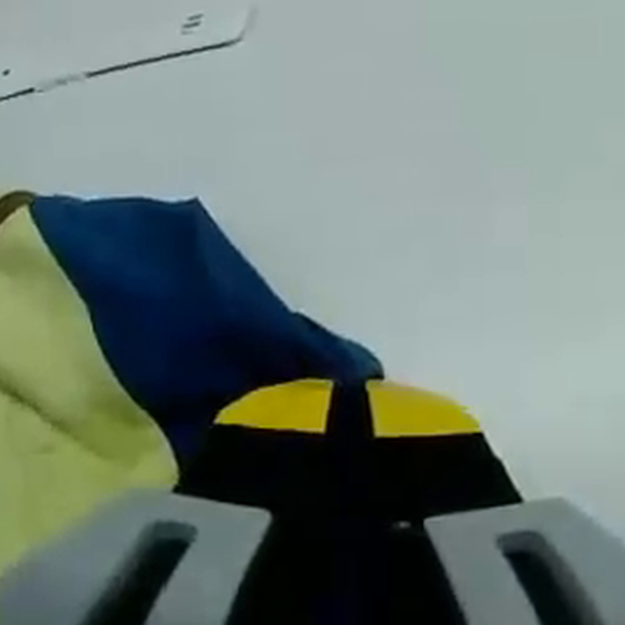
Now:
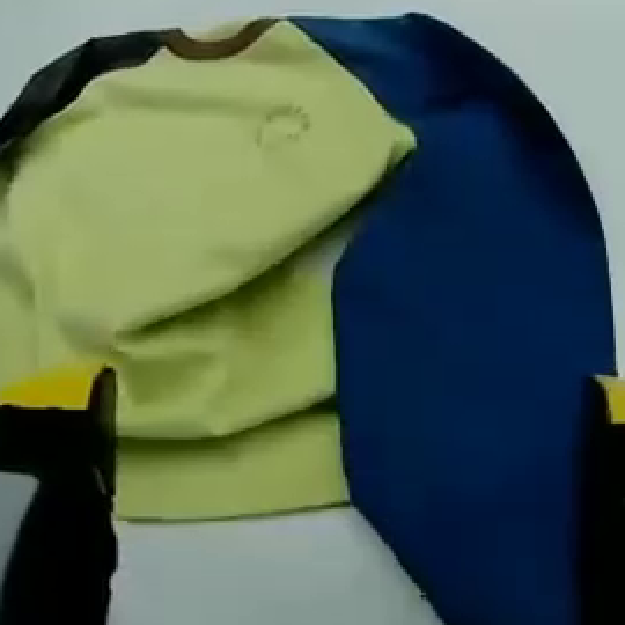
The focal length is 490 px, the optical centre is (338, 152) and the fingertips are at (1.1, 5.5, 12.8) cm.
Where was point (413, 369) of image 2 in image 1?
out of view
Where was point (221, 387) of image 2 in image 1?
out of view
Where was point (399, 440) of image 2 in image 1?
out of view
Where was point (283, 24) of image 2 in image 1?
[23, 209]
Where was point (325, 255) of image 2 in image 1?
out of view
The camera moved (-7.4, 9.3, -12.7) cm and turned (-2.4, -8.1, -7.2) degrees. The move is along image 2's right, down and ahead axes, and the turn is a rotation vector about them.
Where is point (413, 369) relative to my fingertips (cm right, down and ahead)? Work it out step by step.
Match in image 1: out of view, so can't triangulate
Estimated depth: about 15.7 cm
Right of the camera: about 2.6 cm
Down from the camera: about 7.5 cm
Offset = (right, down, depth) - fingertips = (2.6, 7.5, 15.7) - (1.1, 5.5, 12.8) = (1.5, 2.0, 2.9) cm
Between the fingers? no
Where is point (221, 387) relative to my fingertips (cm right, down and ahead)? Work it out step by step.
Match in image 1: out of view, so can't triangulate
Estimated depth: about 16.4 cm
Right of the camera: about -4.4 cm
Down from the camera: about 8.8 cm
Offset = (right, down, depth) - fingertips = (-4.4, 8.8, 16.4) - (1.1, 5.5, 12.8) = (-5.5, 3.3, 3.6) cm
Between the fingers? no
